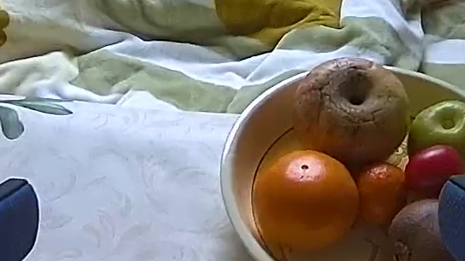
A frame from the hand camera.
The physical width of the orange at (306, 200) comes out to 5.8 cm.
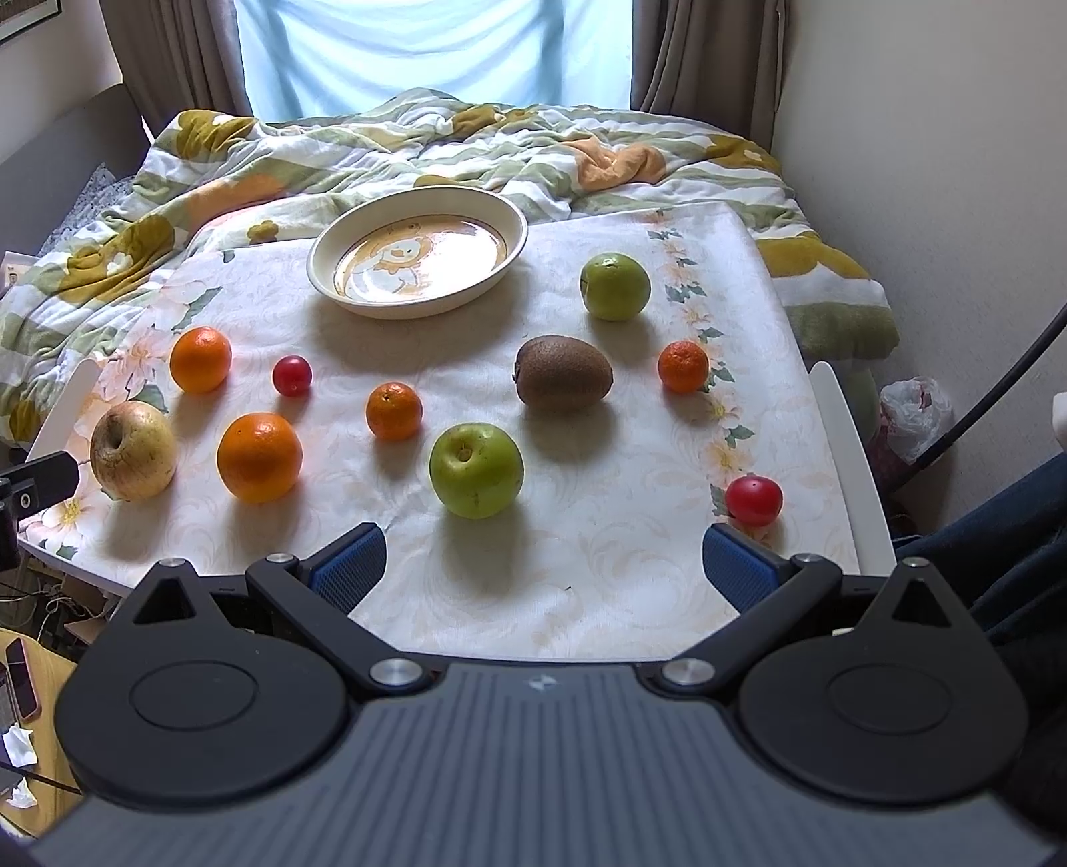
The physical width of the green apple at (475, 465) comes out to 5.0 cm.
